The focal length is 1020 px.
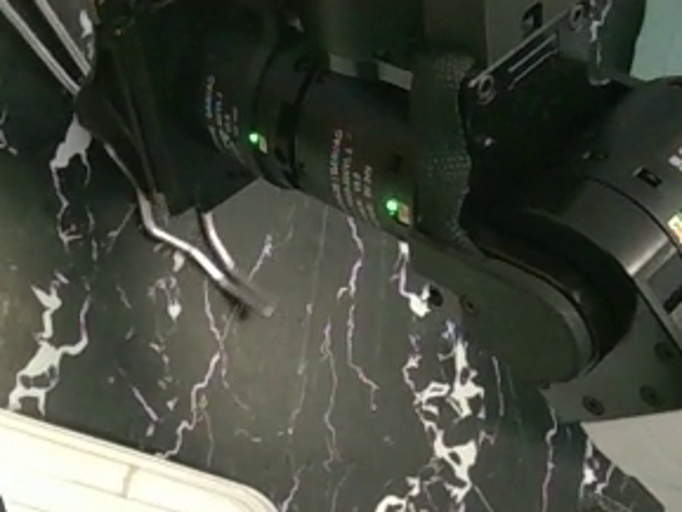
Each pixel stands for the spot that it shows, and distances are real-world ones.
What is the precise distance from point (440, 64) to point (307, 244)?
0.803ft

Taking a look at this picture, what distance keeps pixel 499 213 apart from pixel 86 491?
24.0 cm

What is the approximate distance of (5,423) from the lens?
1.321ft

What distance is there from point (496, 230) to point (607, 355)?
42mm

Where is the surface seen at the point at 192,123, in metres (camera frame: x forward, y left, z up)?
(0.351, 0.051, 0.044)

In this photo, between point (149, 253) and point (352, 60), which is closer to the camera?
point (352, 60)

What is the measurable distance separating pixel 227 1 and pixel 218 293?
168mm

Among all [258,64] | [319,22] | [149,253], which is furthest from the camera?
[149,253]

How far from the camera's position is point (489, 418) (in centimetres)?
53.9

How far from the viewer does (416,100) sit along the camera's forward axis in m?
0.265

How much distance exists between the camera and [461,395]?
1.742 ft

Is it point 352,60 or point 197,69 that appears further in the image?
point 197,69

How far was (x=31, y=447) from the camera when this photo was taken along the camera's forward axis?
0.408 meters

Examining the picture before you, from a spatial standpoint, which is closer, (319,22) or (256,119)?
(319,22)

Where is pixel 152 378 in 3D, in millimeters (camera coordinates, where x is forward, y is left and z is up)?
(446, 84, -54)

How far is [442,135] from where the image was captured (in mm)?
263

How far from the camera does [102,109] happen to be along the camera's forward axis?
1.349 ft

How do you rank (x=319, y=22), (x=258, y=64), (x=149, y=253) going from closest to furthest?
1. (x=319, y=22)
2. (x=258, y=64)
3. (x=149, y=253)

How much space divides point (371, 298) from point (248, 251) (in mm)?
70

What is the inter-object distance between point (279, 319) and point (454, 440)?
0.384 feet

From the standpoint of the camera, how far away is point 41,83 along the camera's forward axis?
440 mm

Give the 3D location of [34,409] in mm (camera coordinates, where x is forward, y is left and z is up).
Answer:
(418, 129, -64)

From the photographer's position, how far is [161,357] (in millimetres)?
450
